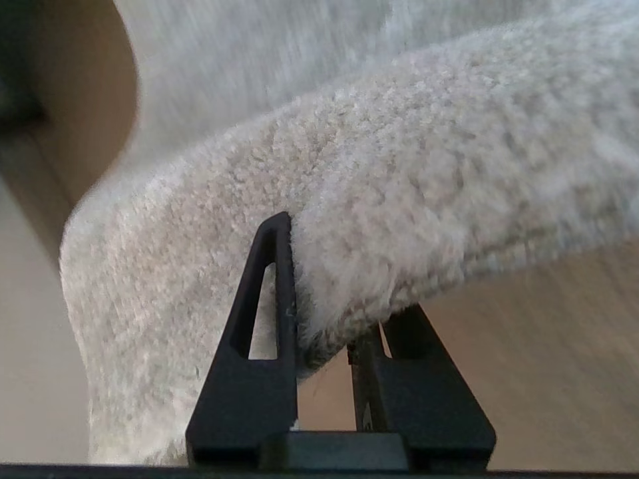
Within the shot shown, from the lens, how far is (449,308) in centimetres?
26.2

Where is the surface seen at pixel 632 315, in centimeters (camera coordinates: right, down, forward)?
(13.8, 3.4, 20.0)

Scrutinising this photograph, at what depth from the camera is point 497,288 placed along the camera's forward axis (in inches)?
9.42

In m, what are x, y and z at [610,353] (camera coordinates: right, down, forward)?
(0.135, 0.054, 0.210)

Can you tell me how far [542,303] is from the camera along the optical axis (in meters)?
0.224

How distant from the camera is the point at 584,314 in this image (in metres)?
0.213

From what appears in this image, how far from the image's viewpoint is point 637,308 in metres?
0.198

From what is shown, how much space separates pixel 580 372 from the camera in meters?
0.222

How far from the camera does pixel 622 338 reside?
0.205 m

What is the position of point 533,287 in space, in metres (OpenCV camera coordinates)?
(0.107, 0.024, 0.224)

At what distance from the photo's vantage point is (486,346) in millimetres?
253

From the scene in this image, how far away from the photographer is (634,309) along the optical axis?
199 mm
